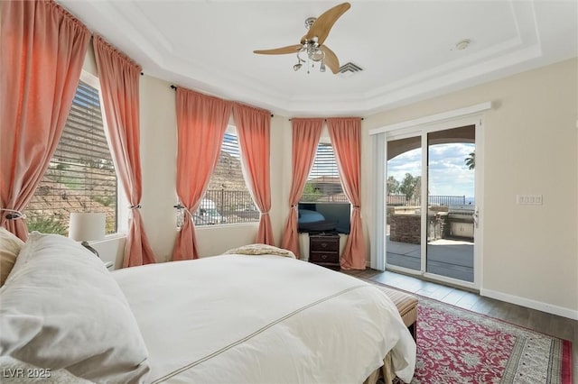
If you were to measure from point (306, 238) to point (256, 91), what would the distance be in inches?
105

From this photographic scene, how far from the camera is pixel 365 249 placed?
14.5 ft

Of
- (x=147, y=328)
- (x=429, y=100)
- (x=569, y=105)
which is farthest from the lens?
(x=429, y=100)

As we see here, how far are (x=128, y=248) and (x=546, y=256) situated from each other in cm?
458

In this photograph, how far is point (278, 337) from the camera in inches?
41.9

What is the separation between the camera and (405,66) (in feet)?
10.6

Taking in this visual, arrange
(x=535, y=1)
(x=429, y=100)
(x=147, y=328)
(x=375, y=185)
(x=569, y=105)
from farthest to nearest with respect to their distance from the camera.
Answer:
(x=375, y=185) > (x=429, y=100) > (x=569, y=105) > (x=535, y=1) > (x=147, y=328)

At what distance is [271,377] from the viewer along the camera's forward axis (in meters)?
0.94

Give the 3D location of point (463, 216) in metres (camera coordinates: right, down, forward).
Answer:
(2.48, 0.35, 3.51)

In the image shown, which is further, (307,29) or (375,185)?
(375,185)

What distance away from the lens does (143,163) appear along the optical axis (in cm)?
303

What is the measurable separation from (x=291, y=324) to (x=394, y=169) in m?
3.77

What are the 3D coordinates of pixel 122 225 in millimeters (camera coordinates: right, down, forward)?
(-1893, 385, 2814)

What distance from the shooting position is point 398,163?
4246 mm

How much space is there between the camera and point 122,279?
1603mm

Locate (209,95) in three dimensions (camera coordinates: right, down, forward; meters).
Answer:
(-1.16, -1.43, 3.65)

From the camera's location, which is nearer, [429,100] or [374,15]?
[374,15]

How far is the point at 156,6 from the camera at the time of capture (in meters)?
2.28

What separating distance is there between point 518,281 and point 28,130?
494 cm

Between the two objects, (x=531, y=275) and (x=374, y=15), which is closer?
(x=374, y=15)

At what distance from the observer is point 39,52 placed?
1845 millimetres

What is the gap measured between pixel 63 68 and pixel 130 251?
70.4 inches

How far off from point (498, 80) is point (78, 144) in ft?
15.7
